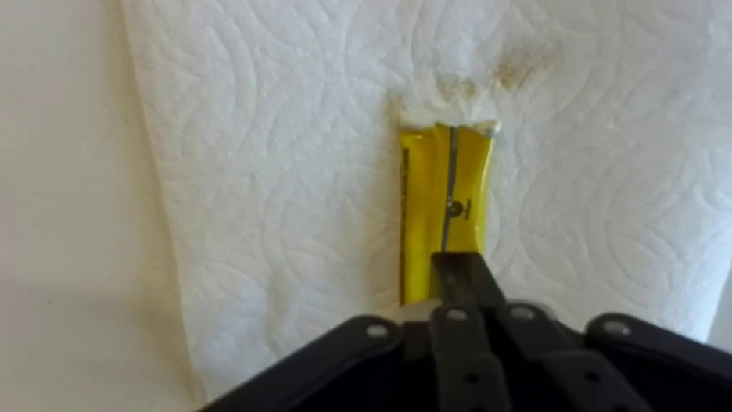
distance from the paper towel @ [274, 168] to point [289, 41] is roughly 38 millimeters
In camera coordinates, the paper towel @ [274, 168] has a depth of 176 millimeters.
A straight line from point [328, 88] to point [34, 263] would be 117 millimeters long.
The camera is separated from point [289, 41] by 163 millimeters.
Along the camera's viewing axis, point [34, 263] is 192 millimeters out.
